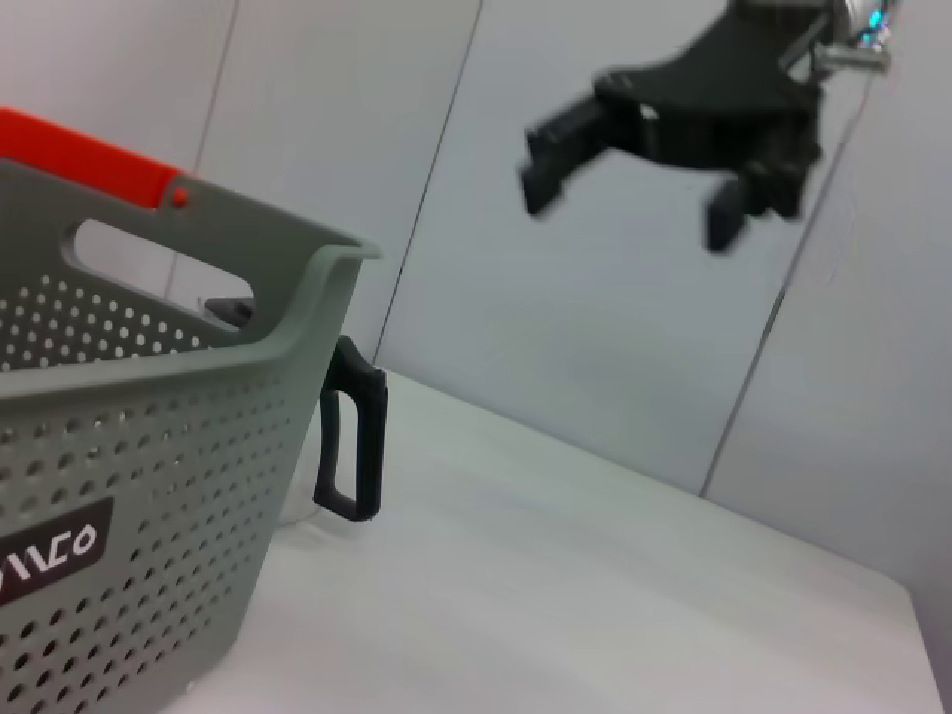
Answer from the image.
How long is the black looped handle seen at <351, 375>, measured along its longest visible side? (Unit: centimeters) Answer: 9.9
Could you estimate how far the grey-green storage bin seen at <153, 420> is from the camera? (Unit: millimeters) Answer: 269
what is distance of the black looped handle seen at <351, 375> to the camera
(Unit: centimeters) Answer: 51.3
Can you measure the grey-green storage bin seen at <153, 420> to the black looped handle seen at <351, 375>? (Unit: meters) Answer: 0.246
